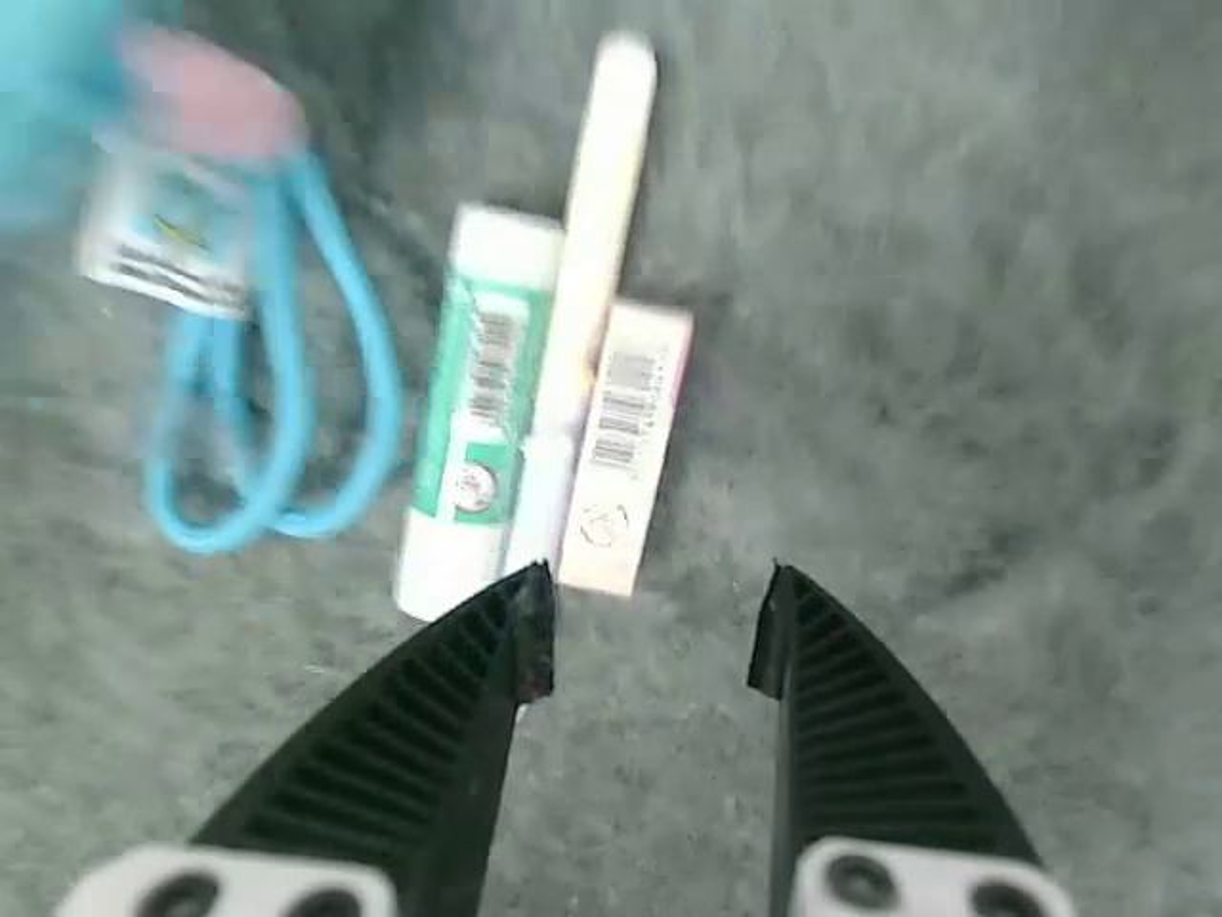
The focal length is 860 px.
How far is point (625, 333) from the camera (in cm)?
16.3
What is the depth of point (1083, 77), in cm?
17.0
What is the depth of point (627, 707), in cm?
19.7
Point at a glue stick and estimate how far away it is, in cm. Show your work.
Location: (503, 253)
Endpoints: (428, 408), (528, 425)
Apparent span = √((528 - 428)² + (425 - 408)²) = 101 px
Actual span ≈ 1.9 cm
Distance from the camera = focal length · actual span / apparent span = 860 · 1.9 / 101 = 16.2 cm
